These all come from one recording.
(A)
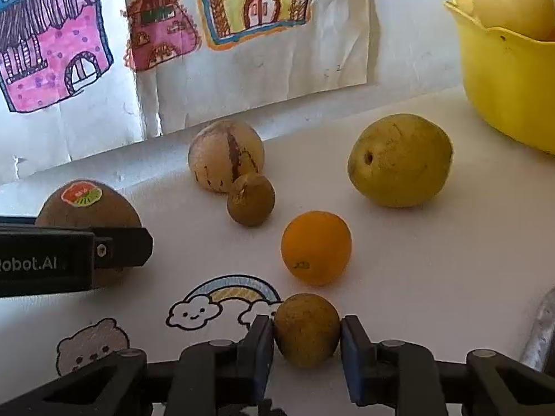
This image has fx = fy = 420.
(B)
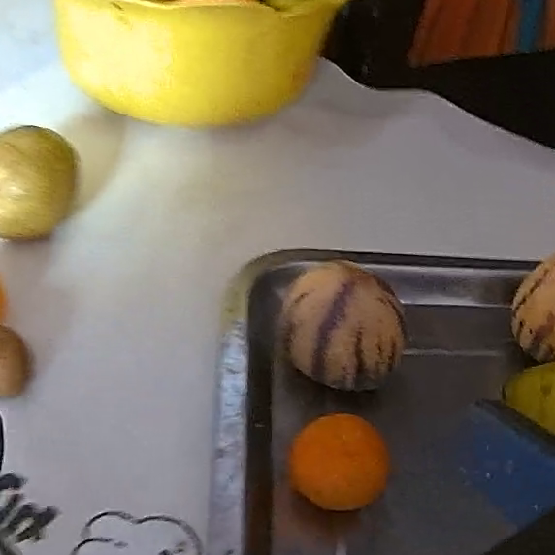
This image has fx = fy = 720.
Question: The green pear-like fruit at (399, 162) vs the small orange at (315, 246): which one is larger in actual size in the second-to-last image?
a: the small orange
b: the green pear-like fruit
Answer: b: the green pear-like fruit

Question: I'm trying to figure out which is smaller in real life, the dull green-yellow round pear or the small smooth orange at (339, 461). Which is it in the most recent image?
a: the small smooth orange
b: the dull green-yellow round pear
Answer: a: the small smooth orange

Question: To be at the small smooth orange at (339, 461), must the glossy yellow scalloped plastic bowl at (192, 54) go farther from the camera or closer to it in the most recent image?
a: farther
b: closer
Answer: b: closer

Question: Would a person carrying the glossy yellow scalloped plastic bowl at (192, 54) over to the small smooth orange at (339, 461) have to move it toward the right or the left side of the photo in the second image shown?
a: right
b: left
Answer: a: right

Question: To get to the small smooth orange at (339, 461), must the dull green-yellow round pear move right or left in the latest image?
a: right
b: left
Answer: a: right

